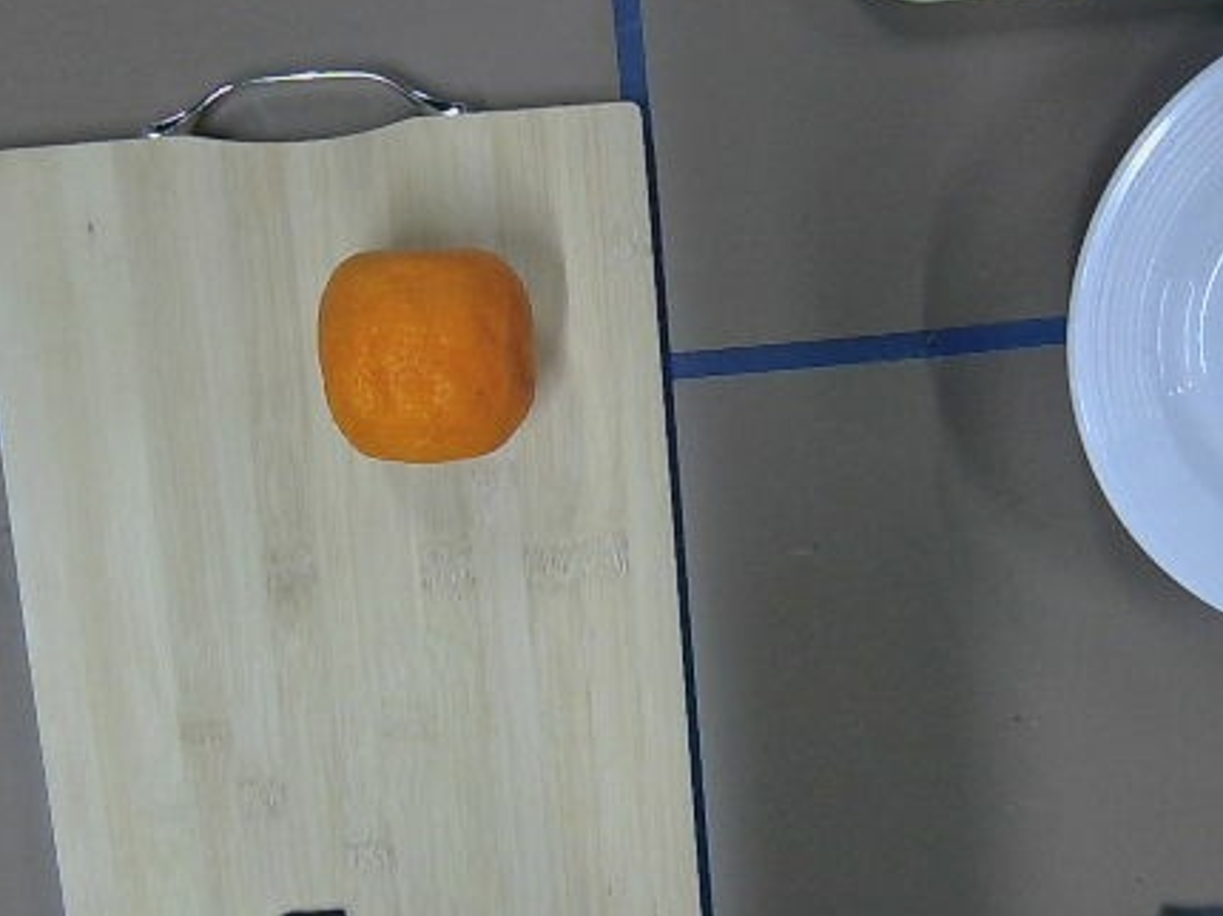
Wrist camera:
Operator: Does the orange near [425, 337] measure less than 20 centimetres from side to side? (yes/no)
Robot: yes
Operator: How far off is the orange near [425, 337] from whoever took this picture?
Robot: about 40.4 centimetres
